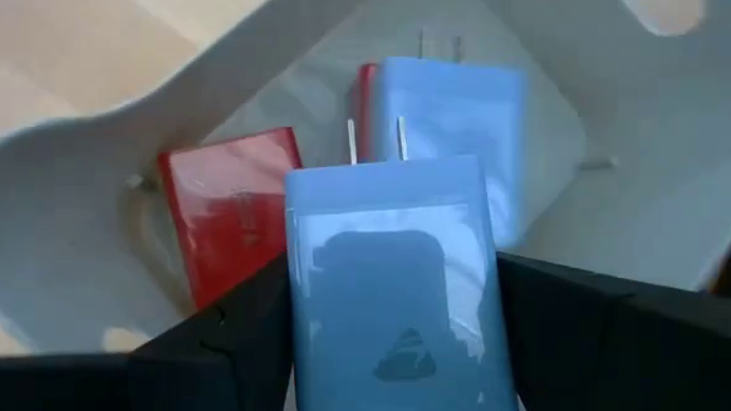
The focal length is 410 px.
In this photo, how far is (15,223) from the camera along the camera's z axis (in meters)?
0.09

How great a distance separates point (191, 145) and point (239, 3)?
0.06 metres

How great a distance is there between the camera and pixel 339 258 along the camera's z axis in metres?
0.08

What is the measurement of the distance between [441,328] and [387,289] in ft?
0.04

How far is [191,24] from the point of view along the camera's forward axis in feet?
0.52

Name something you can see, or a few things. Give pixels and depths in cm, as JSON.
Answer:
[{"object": "grey tray", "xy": [57, 215], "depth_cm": 10.3}, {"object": "light-blue plug block", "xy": [395, 292], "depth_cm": 8.1}, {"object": "red block", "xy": [225, 209], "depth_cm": 12.9}]

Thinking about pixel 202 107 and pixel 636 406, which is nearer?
pixel 636 406

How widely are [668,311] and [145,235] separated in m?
0.16

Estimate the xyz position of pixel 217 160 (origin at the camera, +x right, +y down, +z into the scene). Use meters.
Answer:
(-0.047, -0.015, 0.129)

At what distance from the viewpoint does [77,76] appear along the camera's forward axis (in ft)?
0.49

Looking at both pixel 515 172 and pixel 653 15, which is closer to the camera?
pixel 515 172

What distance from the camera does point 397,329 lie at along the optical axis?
3.15 inches

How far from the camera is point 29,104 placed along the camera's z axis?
144 millimetres

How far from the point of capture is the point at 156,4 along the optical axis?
0.511ft

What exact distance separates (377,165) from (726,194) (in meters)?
0.11

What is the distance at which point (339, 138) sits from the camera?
16.9 cm

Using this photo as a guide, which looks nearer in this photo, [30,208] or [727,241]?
[30,208]

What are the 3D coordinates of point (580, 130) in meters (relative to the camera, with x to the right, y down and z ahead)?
(0.098, -0.034, 0.186)
